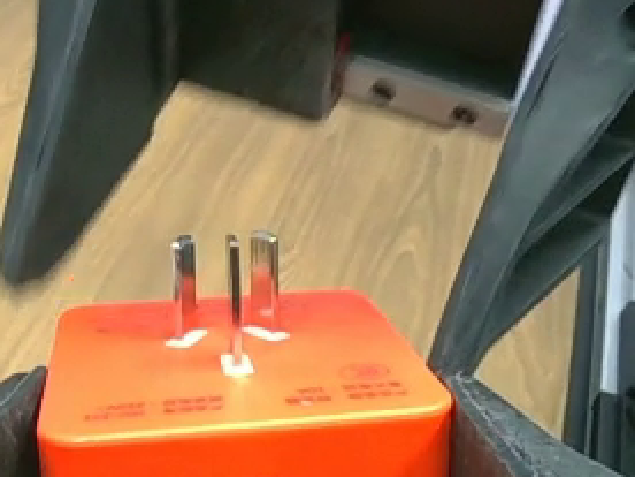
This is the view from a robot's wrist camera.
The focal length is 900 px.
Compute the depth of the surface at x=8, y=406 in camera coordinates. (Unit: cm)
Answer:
12.2 cm
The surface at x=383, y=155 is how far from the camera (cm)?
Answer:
67.0 cm
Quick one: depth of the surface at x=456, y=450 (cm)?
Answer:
12.9 cm
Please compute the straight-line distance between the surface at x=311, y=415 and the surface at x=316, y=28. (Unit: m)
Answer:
0.100 m
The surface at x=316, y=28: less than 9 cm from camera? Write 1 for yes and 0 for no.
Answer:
0
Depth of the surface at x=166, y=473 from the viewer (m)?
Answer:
0.121 m
